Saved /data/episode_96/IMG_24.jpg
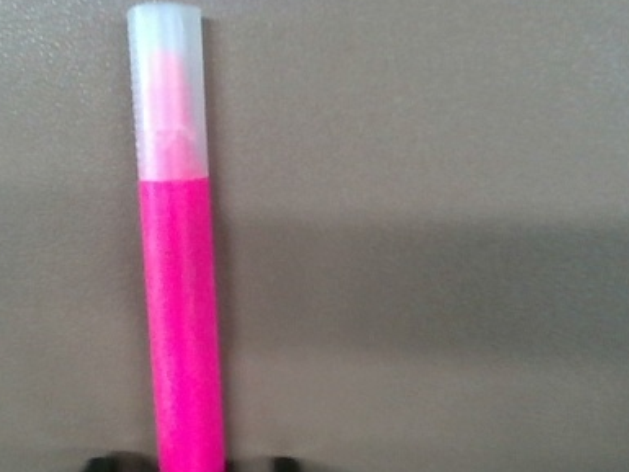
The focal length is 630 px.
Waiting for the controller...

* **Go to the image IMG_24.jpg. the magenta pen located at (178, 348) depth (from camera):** 13.5 cm.
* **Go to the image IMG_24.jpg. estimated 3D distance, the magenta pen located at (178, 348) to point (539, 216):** 8.4 cm.
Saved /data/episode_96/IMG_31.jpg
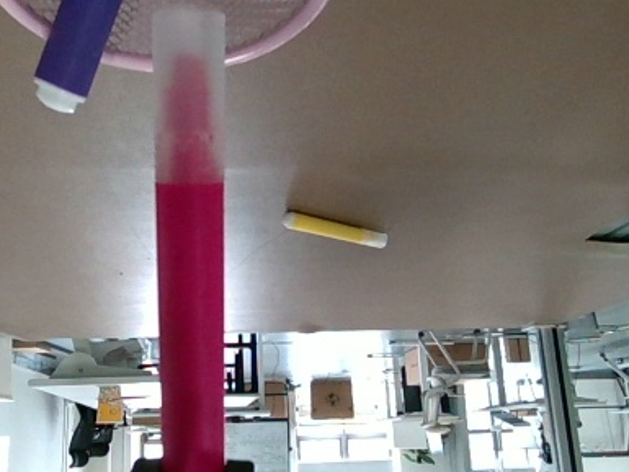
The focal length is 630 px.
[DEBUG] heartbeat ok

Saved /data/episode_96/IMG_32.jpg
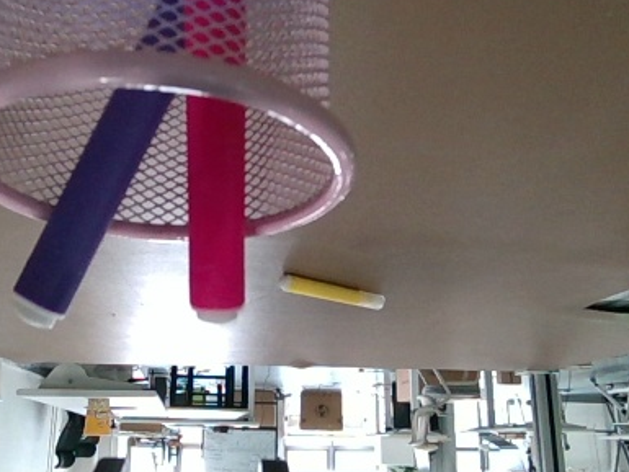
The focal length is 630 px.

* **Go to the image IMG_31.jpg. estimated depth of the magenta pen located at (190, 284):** 13.2 cm.
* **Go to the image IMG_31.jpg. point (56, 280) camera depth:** 76.1 cm.
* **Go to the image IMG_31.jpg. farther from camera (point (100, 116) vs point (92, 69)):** Point (100, 116).
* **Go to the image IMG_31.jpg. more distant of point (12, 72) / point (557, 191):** Point (557, 191).
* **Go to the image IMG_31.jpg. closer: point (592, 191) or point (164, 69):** Point (164, 69).
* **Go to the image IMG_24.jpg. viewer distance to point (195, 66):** 13.1 cm.
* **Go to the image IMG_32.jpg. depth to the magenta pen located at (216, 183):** 14.0 cm.
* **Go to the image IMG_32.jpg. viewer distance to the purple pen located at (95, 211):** 13.0 cm.
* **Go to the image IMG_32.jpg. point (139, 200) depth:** 17.3 cm.
